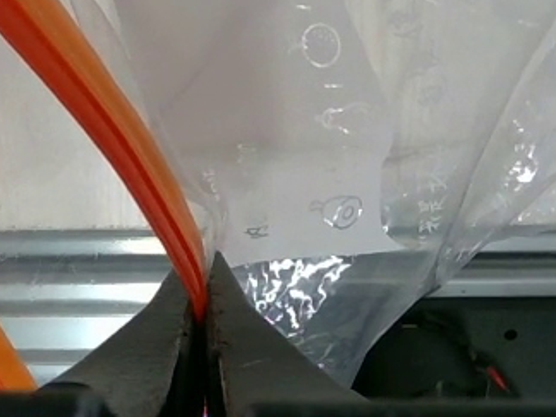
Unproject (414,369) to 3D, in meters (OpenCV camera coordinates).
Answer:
(0.063, 0.076, 0.322)

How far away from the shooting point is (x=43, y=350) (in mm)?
342

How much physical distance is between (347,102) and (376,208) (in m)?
0.055

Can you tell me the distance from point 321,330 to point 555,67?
0.166 metres

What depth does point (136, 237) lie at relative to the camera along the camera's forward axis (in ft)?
1.080

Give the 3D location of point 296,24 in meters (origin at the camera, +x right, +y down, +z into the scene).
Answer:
(0.006, -0.085, 0.305)

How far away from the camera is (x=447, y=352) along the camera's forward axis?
0.335 meters

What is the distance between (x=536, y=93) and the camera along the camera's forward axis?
1.057ft

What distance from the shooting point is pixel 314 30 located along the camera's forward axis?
306 mm

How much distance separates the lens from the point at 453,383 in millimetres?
324

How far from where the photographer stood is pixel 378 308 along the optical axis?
0.343 meters

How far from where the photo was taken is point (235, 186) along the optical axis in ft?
1.062

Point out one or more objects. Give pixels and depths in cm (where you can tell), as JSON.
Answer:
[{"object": "zipper", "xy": [40, 71]}, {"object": "zip-top bag", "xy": [471, 36], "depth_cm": 31.3}]

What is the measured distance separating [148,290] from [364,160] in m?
0.127

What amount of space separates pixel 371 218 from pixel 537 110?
3.61 inches
